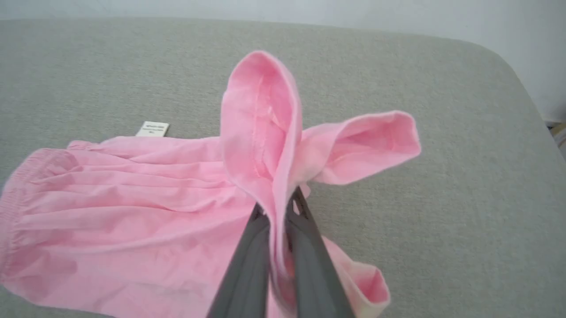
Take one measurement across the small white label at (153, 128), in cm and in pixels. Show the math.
Physical size ≈ 2.9 cm
Opposite edges: (140, 128), (167, 129)
Size in pixels = √((167 − 140)² + (129 − 128)²) = 27 px
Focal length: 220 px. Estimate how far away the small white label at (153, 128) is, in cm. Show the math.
Depth = focal length × physical size ÷ size in pixels = 220 × 2.9 ÷ 27 = 23.6 cm
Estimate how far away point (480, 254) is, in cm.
18.9
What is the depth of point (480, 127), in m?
0.258
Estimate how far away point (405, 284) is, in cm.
17.9
